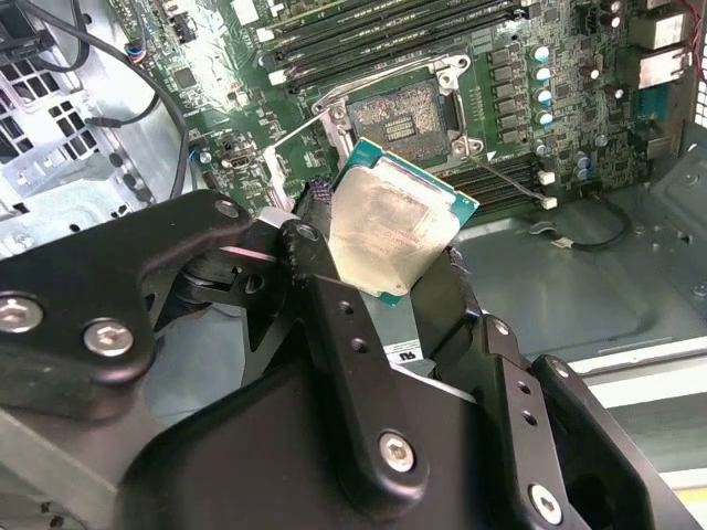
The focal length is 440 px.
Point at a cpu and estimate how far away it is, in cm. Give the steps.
Location: (398, 232)
Edge pixels: (330, 195), (438, 256)
Apparent span = √((438 - 330)² + (256 - 195)²) = 124 px
Physical span ≈ 4.3 cm
Distance = focal length × physical span / apparent span = 440 × 4.3 / 124 = 15.3 cm
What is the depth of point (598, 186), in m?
0.312
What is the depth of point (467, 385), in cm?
10.3
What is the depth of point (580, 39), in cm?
25.9
